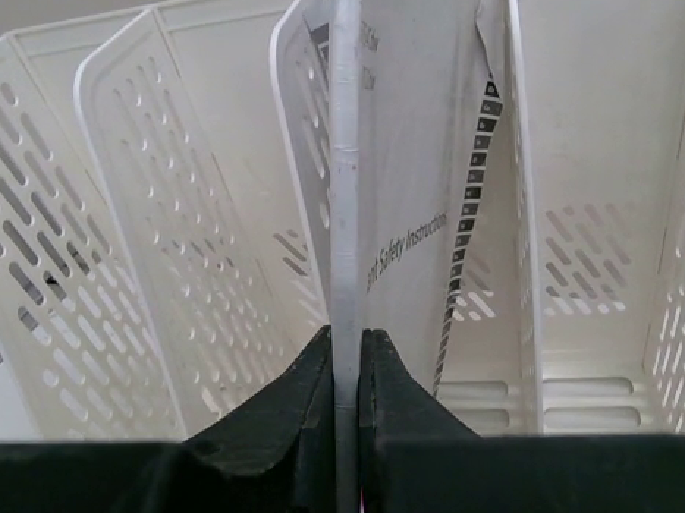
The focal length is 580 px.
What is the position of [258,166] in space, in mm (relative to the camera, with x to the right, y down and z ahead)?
(-45, -48, 315)

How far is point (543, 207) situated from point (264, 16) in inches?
6.36

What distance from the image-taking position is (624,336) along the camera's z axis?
340mm

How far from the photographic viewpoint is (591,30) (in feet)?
0.749

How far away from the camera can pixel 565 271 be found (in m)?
0.315

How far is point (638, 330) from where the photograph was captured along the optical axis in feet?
1.095

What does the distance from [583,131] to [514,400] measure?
6.87 inches

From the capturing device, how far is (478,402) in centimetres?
36.0

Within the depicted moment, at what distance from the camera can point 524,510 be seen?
0.030 metres

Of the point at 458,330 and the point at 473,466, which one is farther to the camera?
the point at 458,330

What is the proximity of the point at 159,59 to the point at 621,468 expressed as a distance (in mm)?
284

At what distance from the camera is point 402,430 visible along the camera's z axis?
0.260 ft

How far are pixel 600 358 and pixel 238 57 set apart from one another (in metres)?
0.278

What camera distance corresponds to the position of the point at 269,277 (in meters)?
0.363

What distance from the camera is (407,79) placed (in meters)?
0.151

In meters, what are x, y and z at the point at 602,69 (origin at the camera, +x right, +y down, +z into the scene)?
(0.110, -0.079, 0.238)

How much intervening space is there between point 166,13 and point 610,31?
19.5 centimetres

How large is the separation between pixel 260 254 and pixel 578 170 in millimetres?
187

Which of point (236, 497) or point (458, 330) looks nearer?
point (236, 497)

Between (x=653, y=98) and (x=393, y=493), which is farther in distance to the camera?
(x=653, y=98)

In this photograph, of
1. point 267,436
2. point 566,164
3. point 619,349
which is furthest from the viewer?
point 619,349

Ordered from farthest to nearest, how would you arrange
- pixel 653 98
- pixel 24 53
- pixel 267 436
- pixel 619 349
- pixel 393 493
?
1. pixel 619 349
2. pixel 24 53
3. pixel 653 98
4. pixel 267 436
5. pixel 393 493

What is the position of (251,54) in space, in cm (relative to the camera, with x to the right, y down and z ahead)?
(-4.3, -9.5, 27.5)
